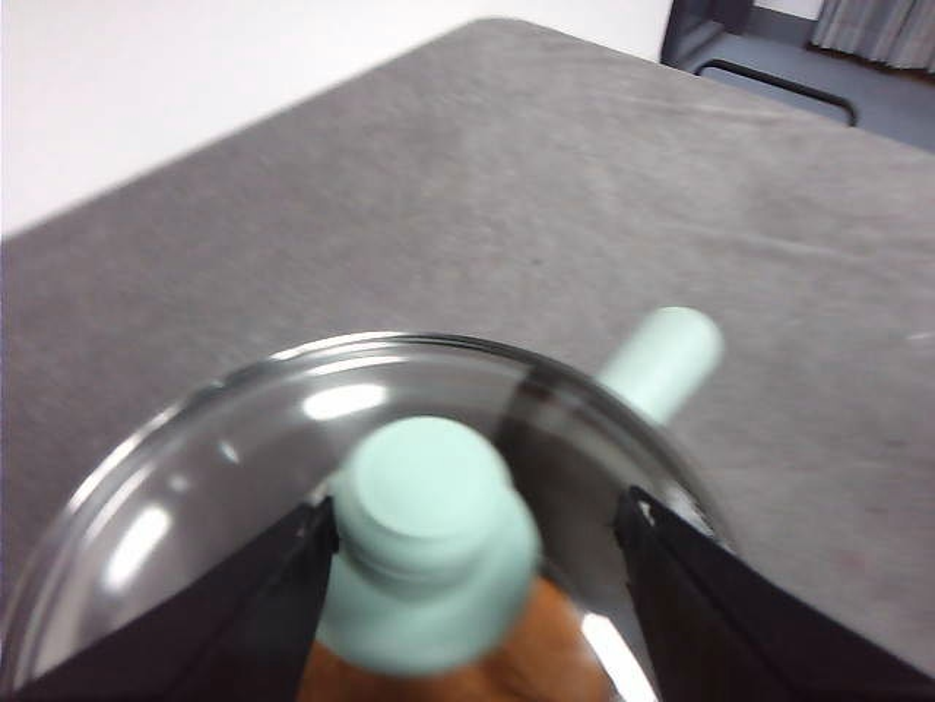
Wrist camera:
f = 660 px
### How much lateral travel brings the tool tip in line with the lid at 231,457 in mm? Roughly is fine. Number only. Positive means left.
69

### how far do the fingers have to go forward to get to the lid at 231,457
Use mm. Roughly is fine. Number only.
57

